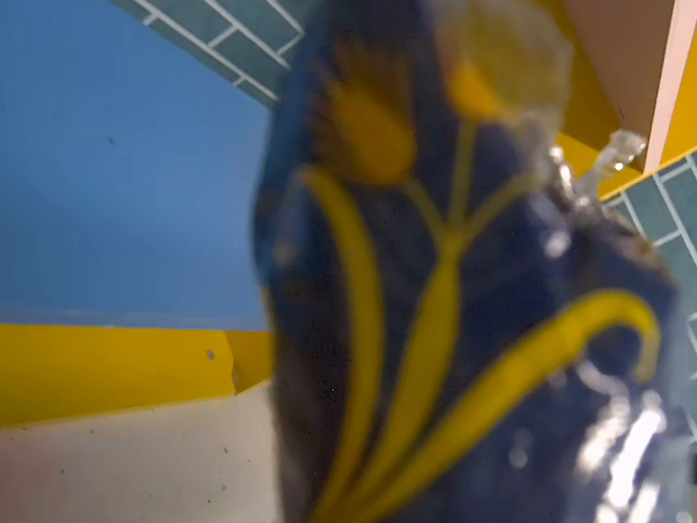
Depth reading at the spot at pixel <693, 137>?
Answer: 37.4 centimetres.
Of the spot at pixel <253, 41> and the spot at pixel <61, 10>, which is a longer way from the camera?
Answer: The spot at pixel <253, 41>.
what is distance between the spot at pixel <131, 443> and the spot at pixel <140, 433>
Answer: 1.1 centimetres.
